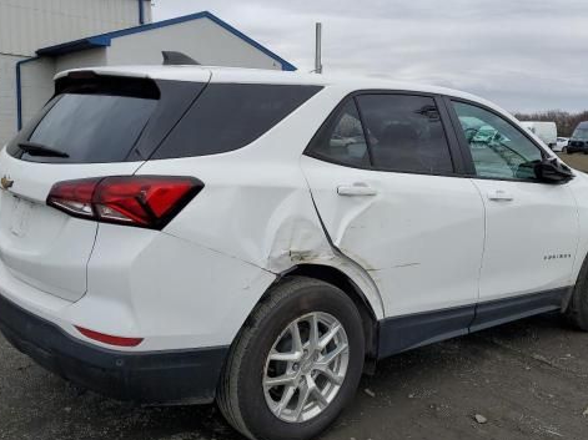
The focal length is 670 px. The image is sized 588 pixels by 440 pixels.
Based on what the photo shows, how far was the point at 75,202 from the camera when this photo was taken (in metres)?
2.76

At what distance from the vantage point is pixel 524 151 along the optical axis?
4.42m

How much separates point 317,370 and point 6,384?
192 centimetres

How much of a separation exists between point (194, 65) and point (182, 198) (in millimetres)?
1046

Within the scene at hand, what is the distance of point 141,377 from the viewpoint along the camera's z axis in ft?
8.91

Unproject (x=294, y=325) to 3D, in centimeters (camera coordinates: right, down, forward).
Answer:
(0, 49, 306)

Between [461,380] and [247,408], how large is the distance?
1.66 meters

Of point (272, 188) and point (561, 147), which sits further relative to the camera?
point (561, 147)

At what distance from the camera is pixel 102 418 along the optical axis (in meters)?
3.51

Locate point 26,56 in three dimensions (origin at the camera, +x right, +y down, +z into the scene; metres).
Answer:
(-9.43, -5.77, 24.22)

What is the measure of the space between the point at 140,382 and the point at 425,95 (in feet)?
7.52

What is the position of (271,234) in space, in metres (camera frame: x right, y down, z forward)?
(-0.10, 0.07, 2.94)

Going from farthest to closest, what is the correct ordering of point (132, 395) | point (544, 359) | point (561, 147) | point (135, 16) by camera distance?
point (561, 147) → point (135, 16) → point (544, 359) → point (132, 395)

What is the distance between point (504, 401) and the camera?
3.74 metres

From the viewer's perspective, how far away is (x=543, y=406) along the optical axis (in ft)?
12.1

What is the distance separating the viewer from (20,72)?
79.2 ft

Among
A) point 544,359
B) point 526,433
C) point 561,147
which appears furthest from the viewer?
point 561,147

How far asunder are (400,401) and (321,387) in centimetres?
66

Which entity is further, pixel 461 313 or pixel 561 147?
pixel 561 147

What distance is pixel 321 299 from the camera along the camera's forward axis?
310 centimetres

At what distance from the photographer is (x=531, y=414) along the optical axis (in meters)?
3.59

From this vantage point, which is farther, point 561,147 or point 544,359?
point 561,147

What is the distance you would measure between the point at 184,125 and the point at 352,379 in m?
1.50
